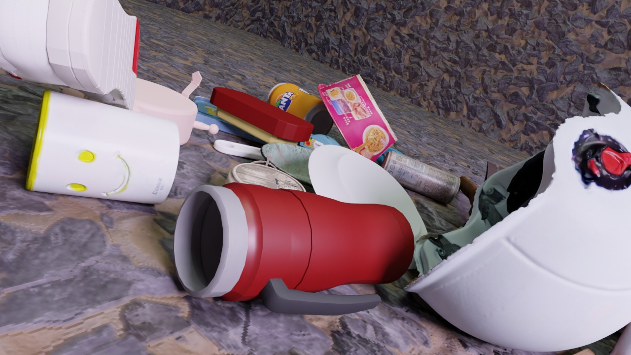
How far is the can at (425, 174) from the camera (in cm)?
81.2
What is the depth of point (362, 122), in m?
0.777
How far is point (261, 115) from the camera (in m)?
0.678
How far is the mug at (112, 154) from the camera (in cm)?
39.2
